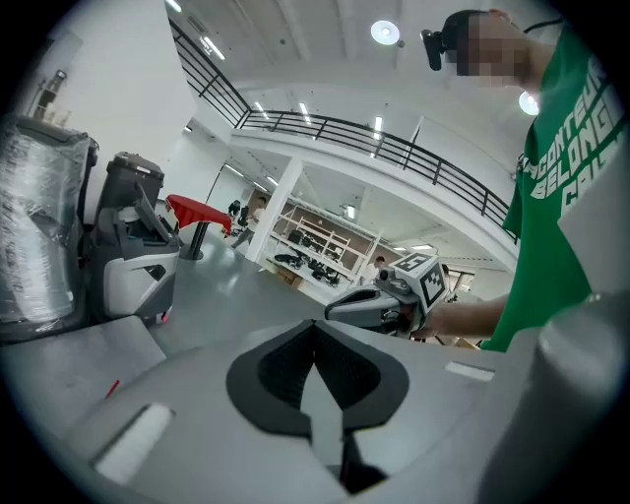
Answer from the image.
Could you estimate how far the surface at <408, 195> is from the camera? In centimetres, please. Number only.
219.7
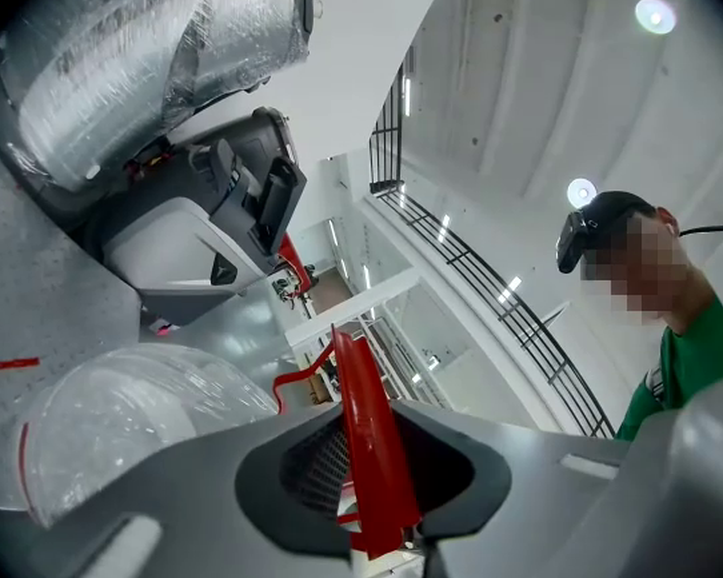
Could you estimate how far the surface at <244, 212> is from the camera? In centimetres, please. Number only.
58.5
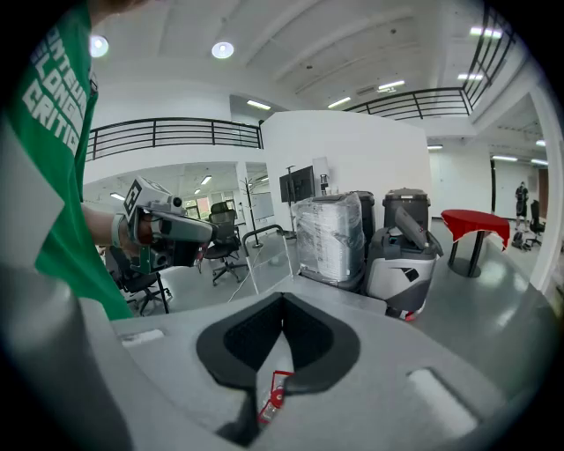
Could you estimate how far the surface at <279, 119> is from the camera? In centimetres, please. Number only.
305.1
